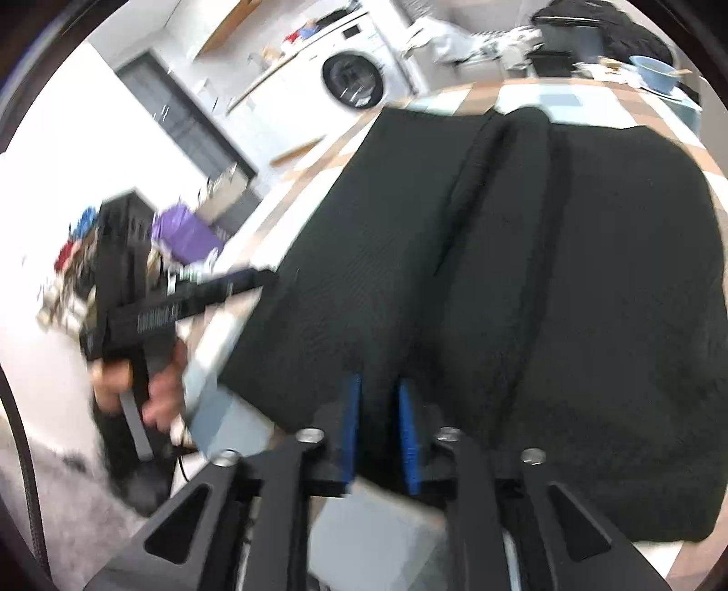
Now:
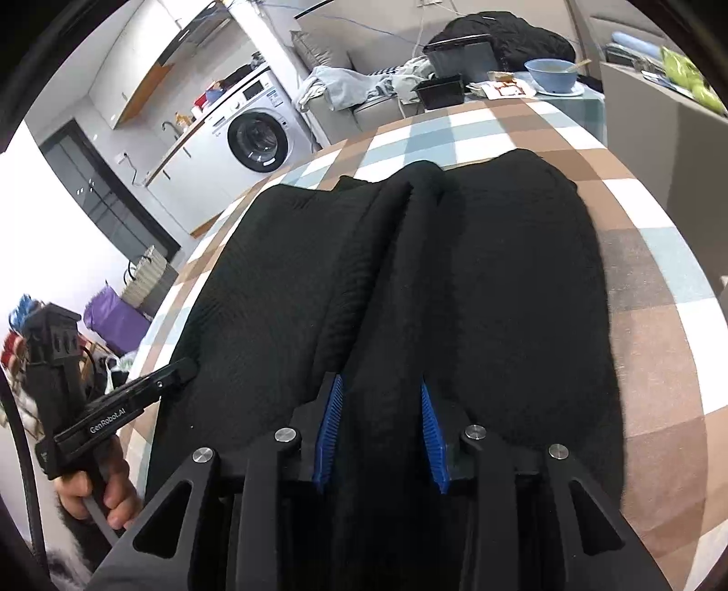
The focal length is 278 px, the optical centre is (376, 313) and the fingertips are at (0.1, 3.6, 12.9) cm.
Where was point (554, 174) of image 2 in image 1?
[681, 153]
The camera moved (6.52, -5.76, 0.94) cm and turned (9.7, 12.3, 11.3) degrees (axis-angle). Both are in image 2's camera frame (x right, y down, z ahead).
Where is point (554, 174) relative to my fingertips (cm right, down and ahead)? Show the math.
Match in image 1: (681, 153)
Lens distortion: too large to triangulate
Depth: about 17.4 cm
Right of the camera: about 14.8 cm
Down from the camera: about -11.6 cm
Offset = (right, down, depth) - fingertips = (14.8, -11.6, 17.4) - (0.1, 3.6, 12.9) = (14.7, -15.2, 4.5) cm
Is that point where the fingertips would close? no
